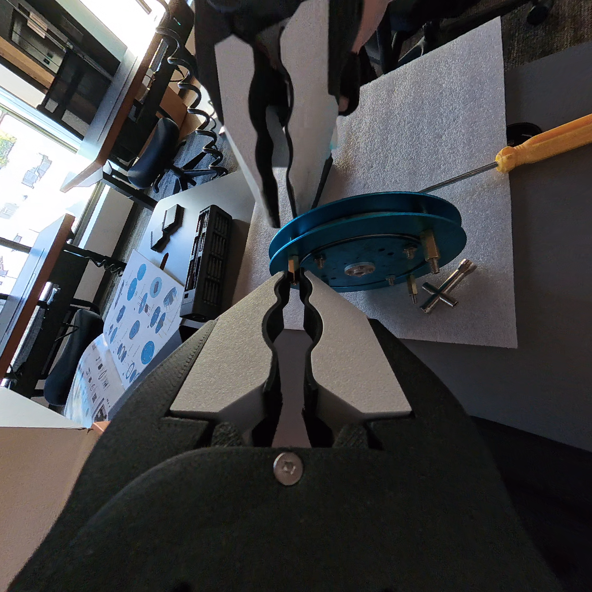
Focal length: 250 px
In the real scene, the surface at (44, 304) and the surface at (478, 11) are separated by 253cm, point to point.
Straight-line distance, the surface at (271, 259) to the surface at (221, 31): 12cm.
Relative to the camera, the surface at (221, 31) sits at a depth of 13cm.
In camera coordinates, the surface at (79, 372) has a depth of 55cm.
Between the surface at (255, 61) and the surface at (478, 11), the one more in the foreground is the surface at (255, 61).
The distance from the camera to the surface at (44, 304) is 149cm.
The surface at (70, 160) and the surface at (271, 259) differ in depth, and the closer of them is the surface at (271, 259).
